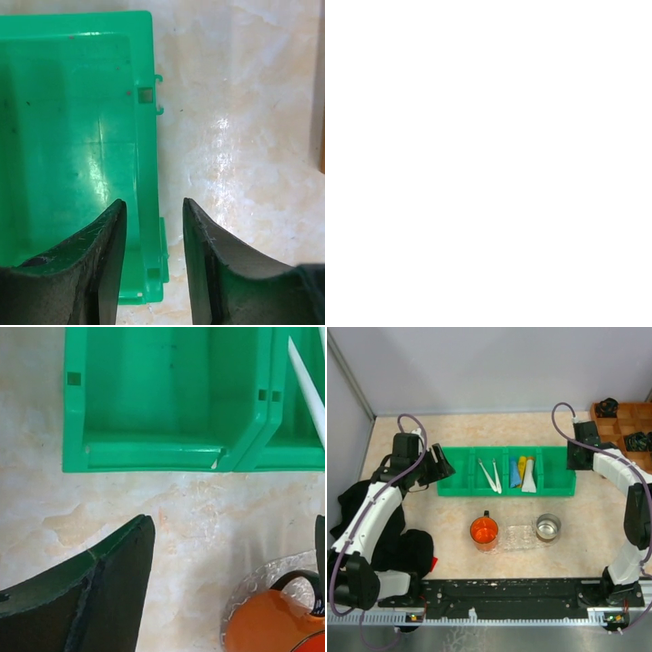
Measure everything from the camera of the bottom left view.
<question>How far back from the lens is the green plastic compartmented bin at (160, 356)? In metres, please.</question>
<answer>0.297</answer>
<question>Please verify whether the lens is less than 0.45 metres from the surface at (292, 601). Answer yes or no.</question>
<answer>Yes</answer>
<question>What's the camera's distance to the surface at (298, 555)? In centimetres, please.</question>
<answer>36.3</answer>
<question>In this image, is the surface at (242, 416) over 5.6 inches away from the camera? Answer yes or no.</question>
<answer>Yes</answer>
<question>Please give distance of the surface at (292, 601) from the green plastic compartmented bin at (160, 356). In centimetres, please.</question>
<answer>22.6</answer>
